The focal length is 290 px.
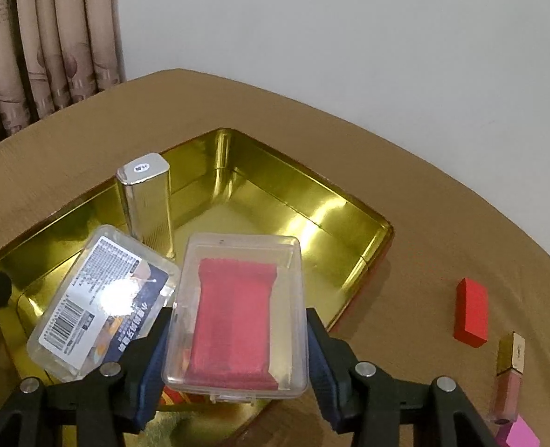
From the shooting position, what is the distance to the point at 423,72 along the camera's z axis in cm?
33.3

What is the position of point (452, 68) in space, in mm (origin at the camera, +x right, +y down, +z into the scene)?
(255, -214, 301)

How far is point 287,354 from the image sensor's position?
0.297 feet

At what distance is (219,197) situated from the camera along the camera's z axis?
0.28 meters

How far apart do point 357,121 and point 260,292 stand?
0.42 metres

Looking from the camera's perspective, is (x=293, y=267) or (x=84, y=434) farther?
(x=293, y=267)

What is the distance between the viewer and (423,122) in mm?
376

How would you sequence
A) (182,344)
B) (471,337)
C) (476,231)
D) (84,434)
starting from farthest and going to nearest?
(476,231) → (471,337) → (182,344) → (84,434)

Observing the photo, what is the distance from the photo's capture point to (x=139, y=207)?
16.8 centimetres

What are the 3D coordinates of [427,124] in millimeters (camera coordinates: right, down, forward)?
(235, -149, 373)

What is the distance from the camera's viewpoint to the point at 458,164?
14.66 inches

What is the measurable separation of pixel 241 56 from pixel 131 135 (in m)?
0.29

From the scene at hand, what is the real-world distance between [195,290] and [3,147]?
1.711 ft

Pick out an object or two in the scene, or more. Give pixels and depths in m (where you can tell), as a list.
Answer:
- red block [471, 311]: 0.207 m
- lip-gloss tube [510, 376]
- red insert [237, 311]: 0.099 m
- gold tin [354, 213]: 0.224 m
- clear labelled box [102, 302]
- pink block [519, 442]

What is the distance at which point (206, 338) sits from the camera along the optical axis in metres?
0.09

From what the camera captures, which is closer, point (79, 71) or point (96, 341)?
point (96, 341)

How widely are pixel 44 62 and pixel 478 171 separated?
3.277ft

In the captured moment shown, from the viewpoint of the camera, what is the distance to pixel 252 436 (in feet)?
0.47
